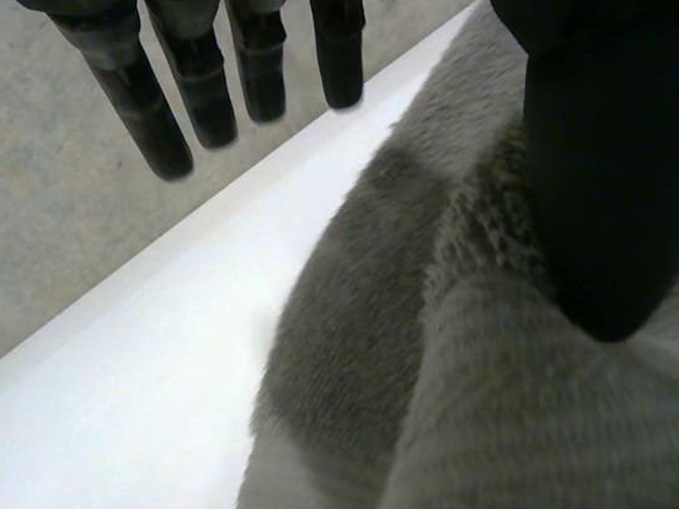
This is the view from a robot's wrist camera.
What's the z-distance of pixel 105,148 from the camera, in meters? Its depth is about 0.591 meters.
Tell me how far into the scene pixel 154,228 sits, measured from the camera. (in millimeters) 634 millimeters from the camera.
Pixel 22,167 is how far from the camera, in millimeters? I'd say 566 millimeters.
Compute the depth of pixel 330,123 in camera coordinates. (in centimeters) Estimated at 60.9 centimeters.
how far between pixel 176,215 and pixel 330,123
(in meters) It's about 0.235 meters.
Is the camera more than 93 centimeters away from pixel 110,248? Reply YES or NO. NO
